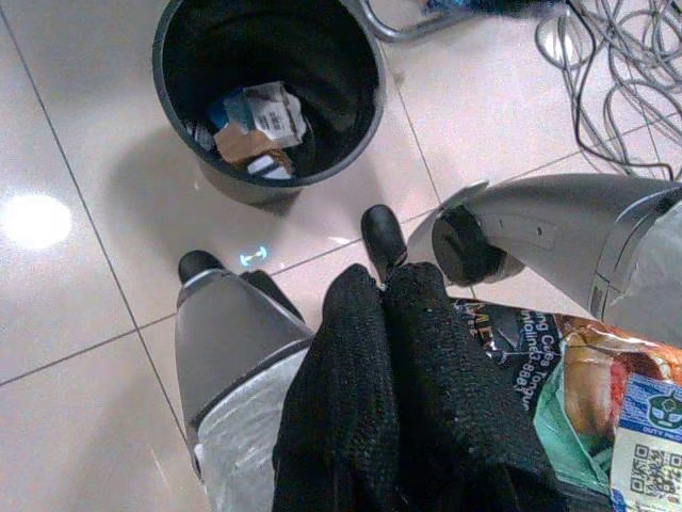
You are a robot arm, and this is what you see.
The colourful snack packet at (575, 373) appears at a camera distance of 0.093 meters.
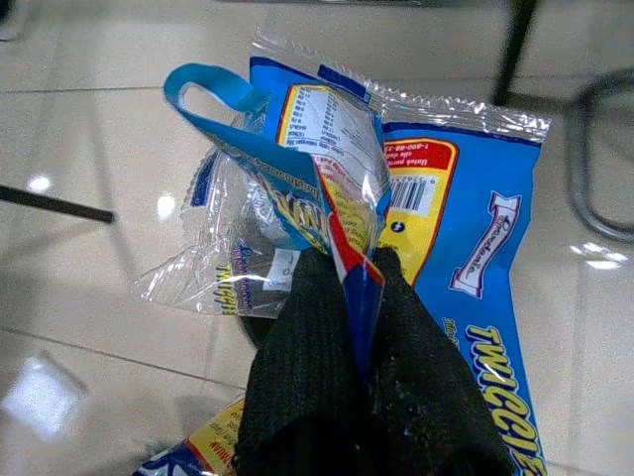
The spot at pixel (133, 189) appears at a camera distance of 0.812 meters.
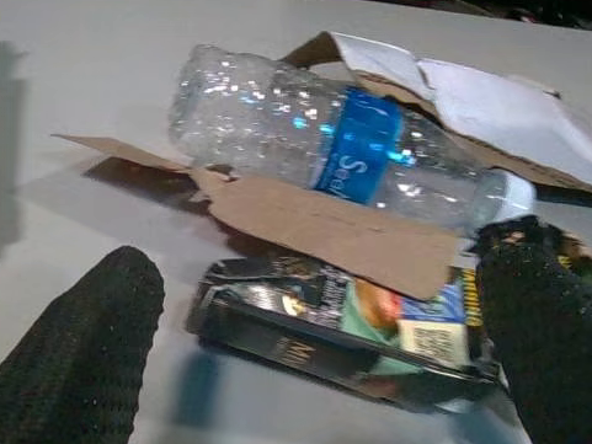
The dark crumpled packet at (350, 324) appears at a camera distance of 0.147 meters.
